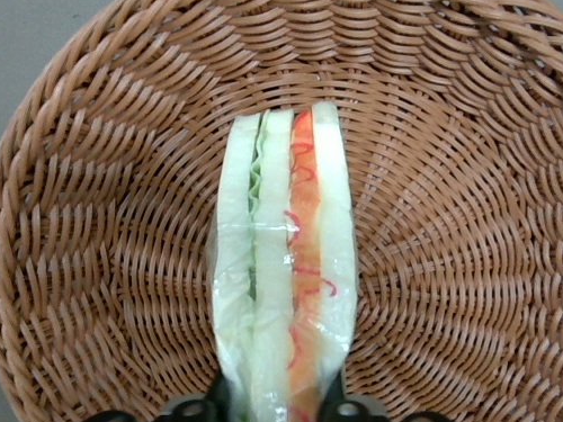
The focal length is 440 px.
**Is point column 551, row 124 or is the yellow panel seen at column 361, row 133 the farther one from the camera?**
yellow panel not found

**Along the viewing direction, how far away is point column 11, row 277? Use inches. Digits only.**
8

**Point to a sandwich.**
column 288, row 253

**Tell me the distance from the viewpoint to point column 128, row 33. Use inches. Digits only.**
7

